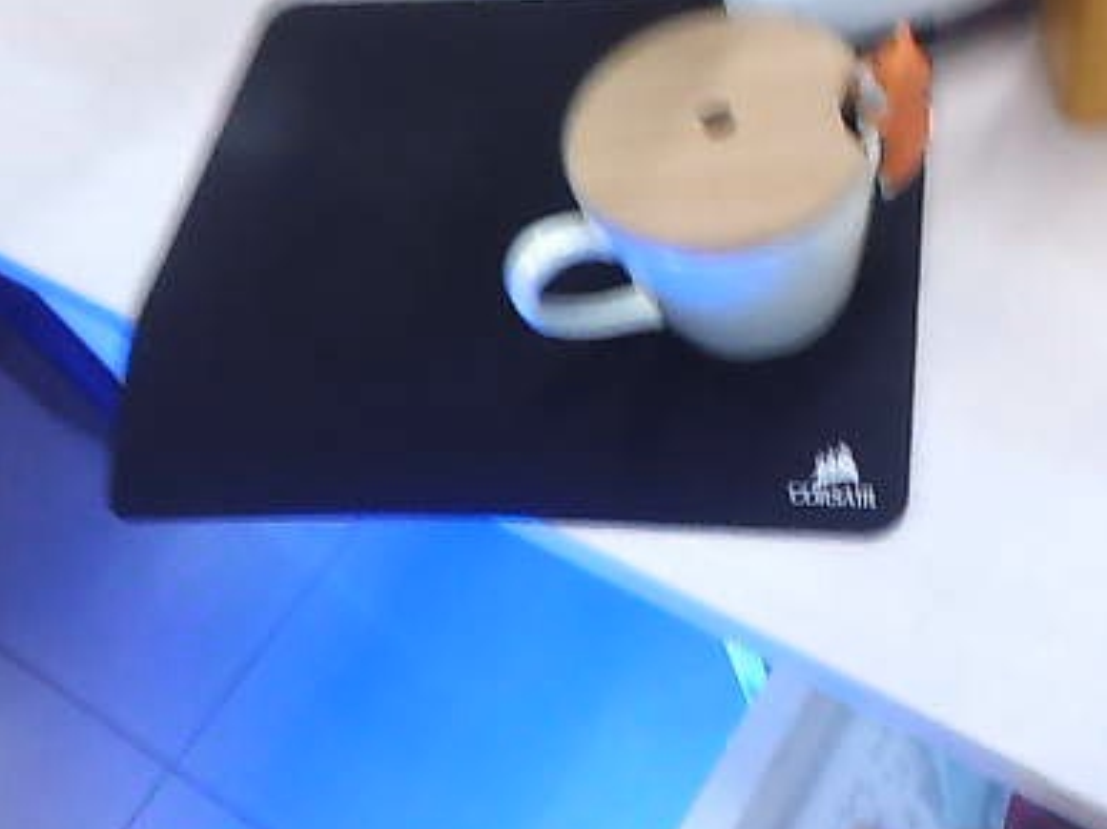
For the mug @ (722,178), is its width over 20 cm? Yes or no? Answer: No
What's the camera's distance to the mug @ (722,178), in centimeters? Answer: About 41.4 cm from the camera.
